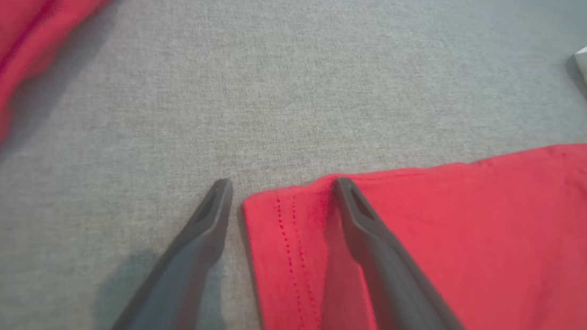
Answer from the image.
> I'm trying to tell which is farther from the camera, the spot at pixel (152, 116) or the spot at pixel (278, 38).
The spot at pixel (278, 38).
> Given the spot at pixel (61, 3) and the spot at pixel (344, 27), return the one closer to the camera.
The spot at pixel (61, 3).
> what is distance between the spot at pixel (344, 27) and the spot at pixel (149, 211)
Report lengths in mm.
~141 mm.
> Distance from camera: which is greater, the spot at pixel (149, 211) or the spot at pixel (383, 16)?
The spot at pixel (383, 16).
